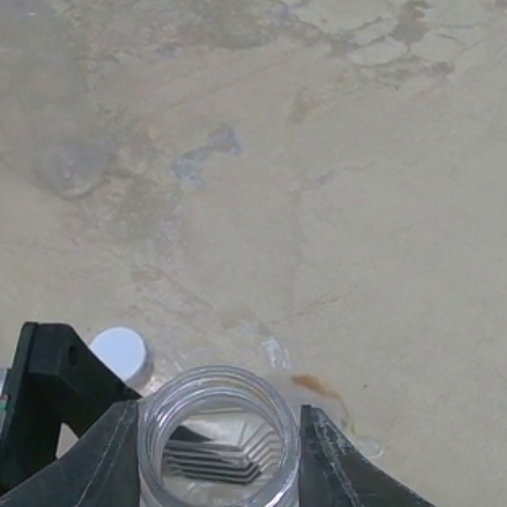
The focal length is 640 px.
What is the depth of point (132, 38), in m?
0.533
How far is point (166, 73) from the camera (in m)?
0.509
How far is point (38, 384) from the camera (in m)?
0.230
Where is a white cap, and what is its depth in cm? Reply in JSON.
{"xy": [119, 346], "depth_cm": 40.0}
